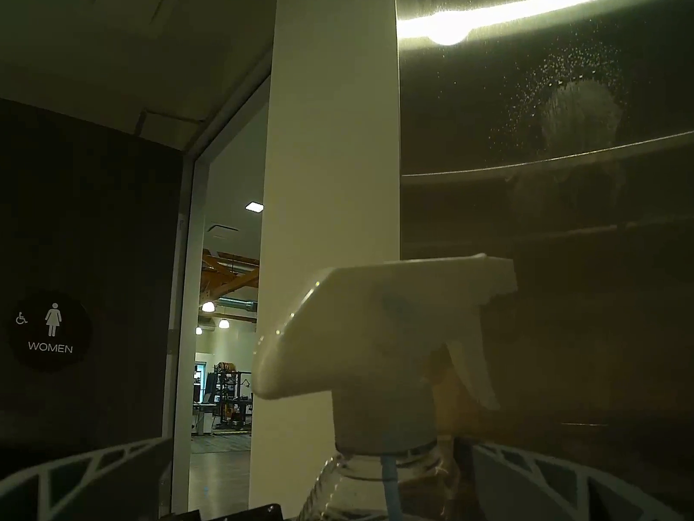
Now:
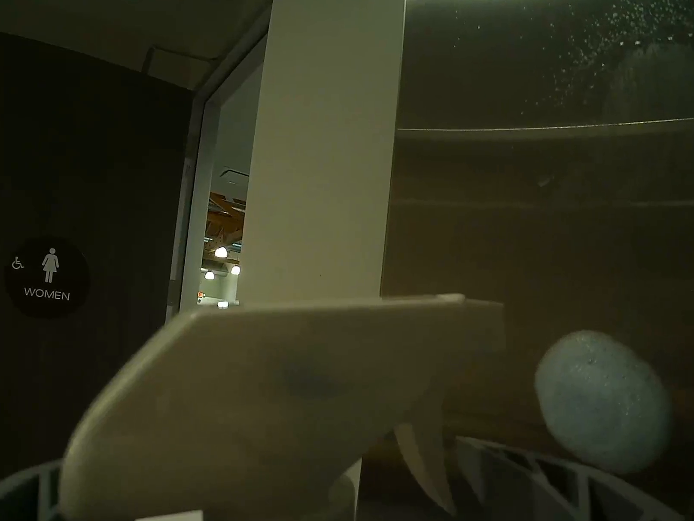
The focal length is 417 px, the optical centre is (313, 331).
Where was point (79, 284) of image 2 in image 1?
[81, 337]
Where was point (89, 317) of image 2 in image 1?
[91, 369]
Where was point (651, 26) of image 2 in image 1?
[569, 69]
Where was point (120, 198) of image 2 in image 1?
[118, 254]
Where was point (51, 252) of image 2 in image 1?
[54, 307]
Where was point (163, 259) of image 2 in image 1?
[161, 309]
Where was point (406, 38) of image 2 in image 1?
[401, 94]
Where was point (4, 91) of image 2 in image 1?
[4, 154]
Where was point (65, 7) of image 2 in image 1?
[58, 74]
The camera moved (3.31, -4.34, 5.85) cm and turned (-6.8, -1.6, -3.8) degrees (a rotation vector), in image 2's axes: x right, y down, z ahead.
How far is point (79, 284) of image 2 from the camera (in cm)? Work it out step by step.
Same point in image 1: (81, 337)
Lens distortion: too large to triangulate
Estimated depth: about 151.5 cm
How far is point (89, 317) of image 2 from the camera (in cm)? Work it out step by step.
Same point in image 1: (91, 369)
Lens distortion: small
With the camera's turn undone = (91, 369) rotated by (6.8, 1.6, 3.8) degrees = (106, 305)
Shift in x = 106 - 89 = 17 px
Pixels from centre = 106 - 313 = -207 px
Depth = (focal length * move right - pixels from centre * move ahead) / shift = (417 * 3.31 - (-207) * 5.85) / 17 = (1380.27 - (-1210.95)) / 17 = 2591.22 / 17 = 152.4 cm
